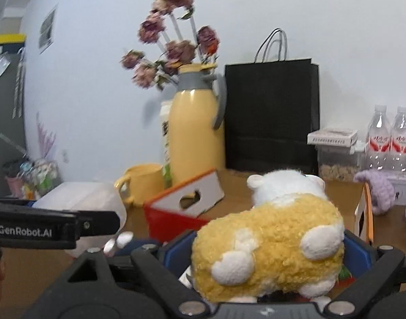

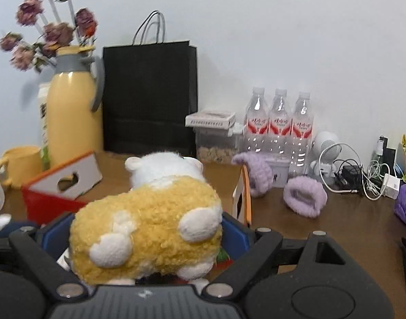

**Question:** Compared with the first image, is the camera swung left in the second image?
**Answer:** No

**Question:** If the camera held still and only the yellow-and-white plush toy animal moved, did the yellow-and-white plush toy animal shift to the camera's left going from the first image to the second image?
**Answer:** Yes

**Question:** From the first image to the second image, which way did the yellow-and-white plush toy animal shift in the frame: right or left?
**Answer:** Left

